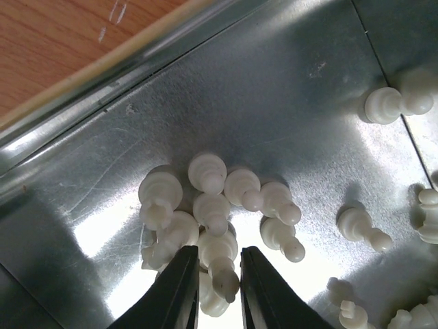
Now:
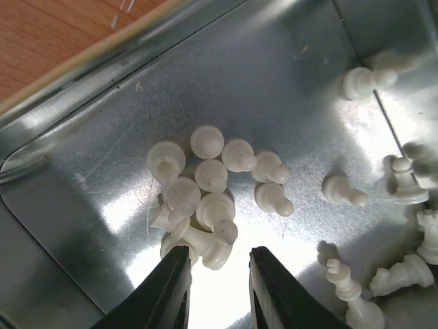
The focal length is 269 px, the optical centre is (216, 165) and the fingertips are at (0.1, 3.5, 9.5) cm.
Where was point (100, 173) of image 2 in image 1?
[87, 206]
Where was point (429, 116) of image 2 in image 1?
out of view
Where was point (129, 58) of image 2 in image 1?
[118, 78]
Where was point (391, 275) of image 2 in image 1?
[413, 319]
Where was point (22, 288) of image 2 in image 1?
out of view
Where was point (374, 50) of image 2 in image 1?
[404, 66]
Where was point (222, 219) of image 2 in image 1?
[222, 269]
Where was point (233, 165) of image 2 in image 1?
[237, 200]
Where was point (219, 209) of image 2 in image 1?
[219, 250]
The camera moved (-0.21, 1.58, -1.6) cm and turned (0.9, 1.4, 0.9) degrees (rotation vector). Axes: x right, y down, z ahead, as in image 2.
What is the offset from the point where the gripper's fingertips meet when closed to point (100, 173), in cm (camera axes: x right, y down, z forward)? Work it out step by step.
In image 1: (87, 206)
Lens distortion: small
Corrected for the turn = (87, 206) rotated by (-0.9, -1.4, -0.9) degrees = (79, 213)
Shift in y = 213 - 173 = 40 px
Pixels from centre = 213 - 165 = 48 px
Depth = (focal length · move down - pixels from centre · move ahead) / shift = (269 · 1.58 - 48 · (-1.6)) / 40 = (425.02 - (-76.8)) / 40 = 501.82 / 40 = 12.5 cm
Right of the camera = (x - centre x) · depth / focal length = (100 - 216) · 12.5 / 269 = -5.4 cm
Down from the camera = (y - centre y) · depth / focal length = (173 - 165) · 12.5 / 269 = 0.4 cm
From the fingertips = (right, down, depth) - fingertips = (-5.4, 0.4, 12.5) - (0.1, 3.5, 9.5) = (-5.5, -3.1, 3.0) cm
Between the fingers? no
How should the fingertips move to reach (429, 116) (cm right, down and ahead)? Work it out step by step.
In image 1: out of view, so can't triangulate
Depth ≈ 12.0 cm
Right of the camera = (x - centre x) · depth / focal length = (429 - 216) · 12.0 / 269 = 9.5 cm
Down from the camera = (y - centre y) · depth / focal length = (116 - 165) · 12.0 / 269 = -2.2 cm
From the fingertips = (right, down, depth) - fingertips = (9.5, -2.2, 12.0) - (0.1, 3.5, 9.5) = (9.4, -5.7, 2.5) cm
Between the fingers? no
